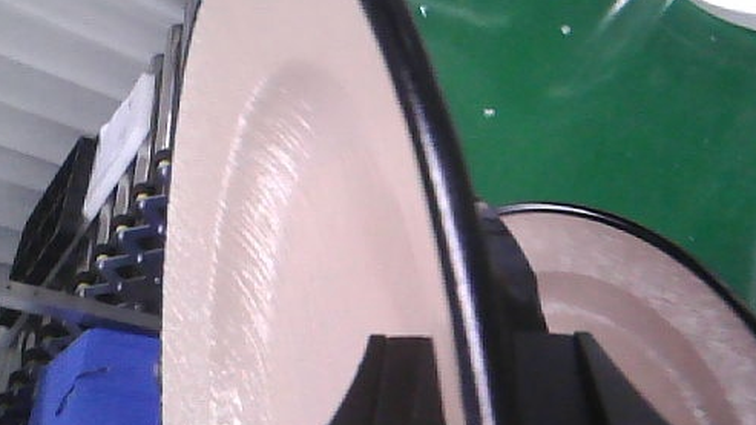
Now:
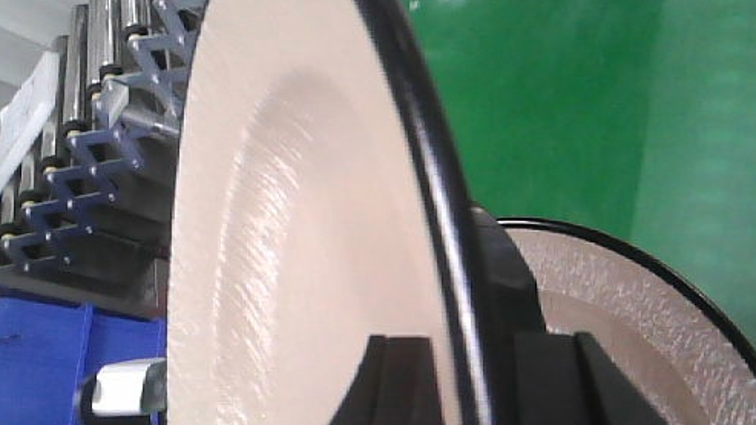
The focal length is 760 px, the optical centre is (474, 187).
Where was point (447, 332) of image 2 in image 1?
moved
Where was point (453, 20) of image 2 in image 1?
[529, 137]
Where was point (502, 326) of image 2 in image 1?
on the gripper
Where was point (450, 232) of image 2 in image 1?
moved
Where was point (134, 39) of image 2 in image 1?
hidden
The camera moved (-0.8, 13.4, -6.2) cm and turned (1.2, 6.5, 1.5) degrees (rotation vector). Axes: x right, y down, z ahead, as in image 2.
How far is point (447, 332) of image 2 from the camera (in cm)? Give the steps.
In image 1: it moved, so can't triangulate
Estimated depth: about 9.6 cm
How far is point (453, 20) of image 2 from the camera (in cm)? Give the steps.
In image 1: (529, 137)
Lens distortion: small
Corrected for the turn = (529, 137) rotated by (-1.2, -6.5, -1.5) degrees = (442, 153)
Shift in y = 153 - 20 = 133 px
Pixels from centre = 153 - 187 = -34 px
Depth = (focal length * move down - pixels from centre * move ahead) / shift = (760 * 13.4 - (-34) * (-6.2)) / 133 = (10184 - 210.8) / 133 = 9973.2 / 133 = 75.0 cm
